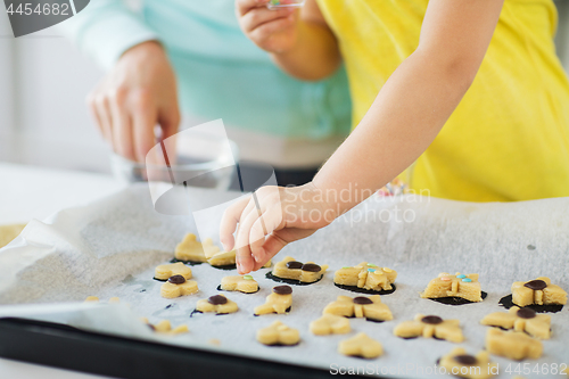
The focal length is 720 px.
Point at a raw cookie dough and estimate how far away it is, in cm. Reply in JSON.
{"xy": [430, 328], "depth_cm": 60.7}
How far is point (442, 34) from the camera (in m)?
0.66
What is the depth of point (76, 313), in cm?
57.9
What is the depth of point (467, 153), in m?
0.87
